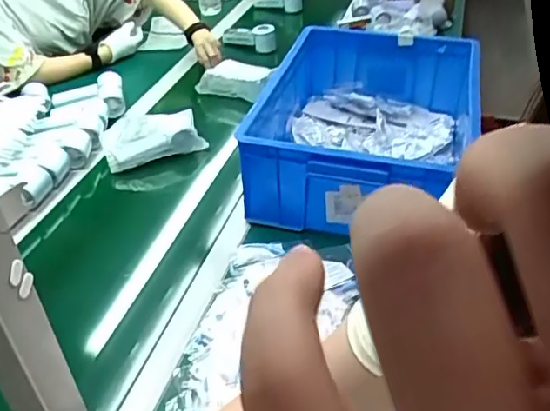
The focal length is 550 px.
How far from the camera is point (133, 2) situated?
1300 millimetres

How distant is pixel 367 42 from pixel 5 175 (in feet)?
2.35

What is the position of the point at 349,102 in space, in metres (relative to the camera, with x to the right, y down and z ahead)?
(0.145, -0.202, 1.078)

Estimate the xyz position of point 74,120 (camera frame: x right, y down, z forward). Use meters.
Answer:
(-0.402, -0.171, 1.104)

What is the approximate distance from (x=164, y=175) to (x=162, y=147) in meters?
0.06

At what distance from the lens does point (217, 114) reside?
122.0 centimetres

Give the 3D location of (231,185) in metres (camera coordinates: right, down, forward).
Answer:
(-0.093, -0.042, 1.164)

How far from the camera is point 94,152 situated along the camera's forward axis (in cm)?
102.6

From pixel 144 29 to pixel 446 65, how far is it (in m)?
0.77

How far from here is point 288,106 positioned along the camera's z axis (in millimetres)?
1008

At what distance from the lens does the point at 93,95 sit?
1.18 m

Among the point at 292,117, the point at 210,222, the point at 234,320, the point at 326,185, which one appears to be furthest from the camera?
the point at 210,222

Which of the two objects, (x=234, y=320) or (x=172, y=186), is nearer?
(x=234, y=320)

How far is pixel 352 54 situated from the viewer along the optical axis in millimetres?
1085

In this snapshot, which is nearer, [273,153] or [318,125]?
[273,153]

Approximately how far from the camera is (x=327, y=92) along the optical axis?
1.09 m

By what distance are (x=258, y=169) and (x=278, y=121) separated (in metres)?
0.20

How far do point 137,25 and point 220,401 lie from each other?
106.1 cm

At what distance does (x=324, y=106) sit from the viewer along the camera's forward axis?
1.10m

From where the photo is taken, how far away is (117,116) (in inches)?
44.54

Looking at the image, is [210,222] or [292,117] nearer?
[292,117]

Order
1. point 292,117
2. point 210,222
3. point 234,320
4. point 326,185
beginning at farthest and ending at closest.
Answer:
point 210,222
point 292,117
point 326,185
point 234,320

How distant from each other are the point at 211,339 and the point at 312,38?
0.60m
